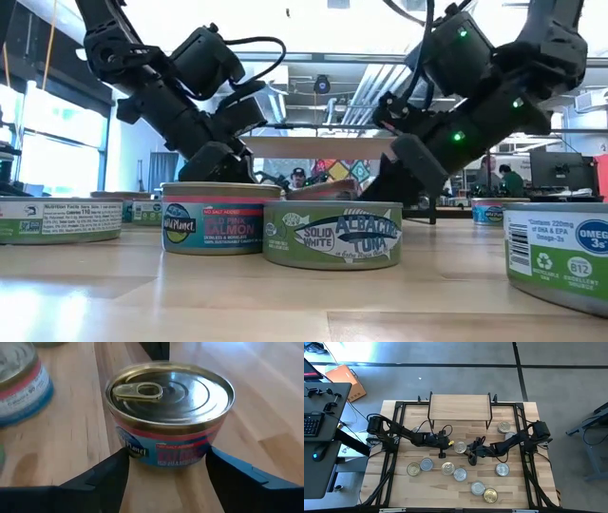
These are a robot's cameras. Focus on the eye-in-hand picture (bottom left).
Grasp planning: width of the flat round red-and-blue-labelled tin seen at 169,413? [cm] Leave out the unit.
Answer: 6.9
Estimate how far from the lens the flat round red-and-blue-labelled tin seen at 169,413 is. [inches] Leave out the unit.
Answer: 3.6
